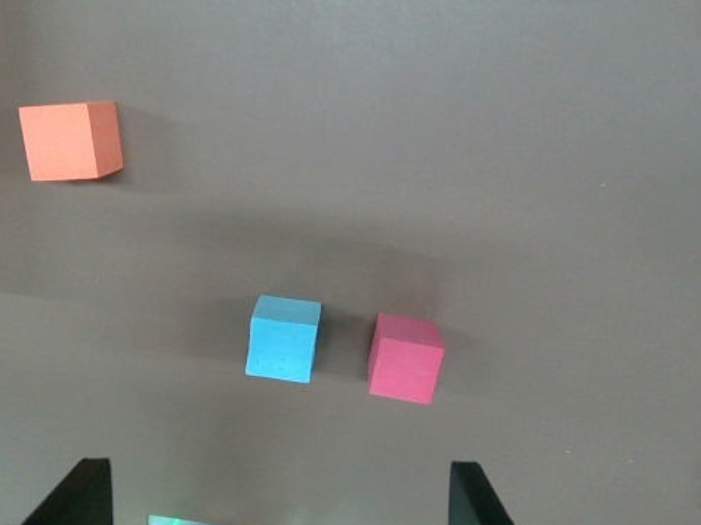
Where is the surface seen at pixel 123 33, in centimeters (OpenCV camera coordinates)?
(-20.3, -20.5, 49.8)

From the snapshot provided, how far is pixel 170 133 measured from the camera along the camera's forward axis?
525 mm

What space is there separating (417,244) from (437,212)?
0.036 m

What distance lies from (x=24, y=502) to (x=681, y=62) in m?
0.825

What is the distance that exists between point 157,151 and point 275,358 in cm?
22.4

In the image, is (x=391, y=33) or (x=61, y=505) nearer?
(x=61, y=505)

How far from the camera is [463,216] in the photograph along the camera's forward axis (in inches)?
21.66

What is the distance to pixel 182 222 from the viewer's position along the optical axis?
55.1 cm

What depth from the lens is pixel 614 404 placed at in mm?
611

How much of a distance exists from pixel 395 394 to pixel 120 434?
316 mm

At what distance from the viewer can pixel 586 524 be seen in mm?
658

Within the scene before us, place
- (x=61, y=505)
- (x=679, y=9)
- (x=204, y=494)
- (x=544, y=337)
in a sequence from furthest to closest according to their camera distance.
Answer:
1. (x=204, y=494)
2. (x=544, y=337)
3. (x=679, y=9)
4. (x=61, y=505)

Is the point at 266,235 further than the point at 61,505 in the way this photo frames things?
Yes

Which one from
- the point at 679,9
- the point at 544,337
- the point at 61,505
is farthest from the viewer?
the point at 544,337

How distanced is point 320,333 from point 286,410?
98mm

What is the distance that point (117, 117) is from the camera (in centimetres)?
52.0

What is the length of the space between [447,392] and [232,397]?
0.227 metres

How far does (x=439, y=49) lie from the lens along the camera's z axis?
0.504 meters

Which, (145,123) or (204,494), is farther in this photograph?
(204,494)

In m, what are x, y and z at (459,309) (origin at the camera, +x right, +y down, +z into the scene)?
(0.108, 0.047, 0.579)

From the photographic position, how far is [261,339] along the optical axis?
0.520m

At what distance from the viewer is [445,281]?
570 millimetres

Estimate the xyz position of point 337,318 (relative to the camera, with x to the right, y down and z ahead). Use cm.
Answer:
(-1.3, 5.7, 58.2)
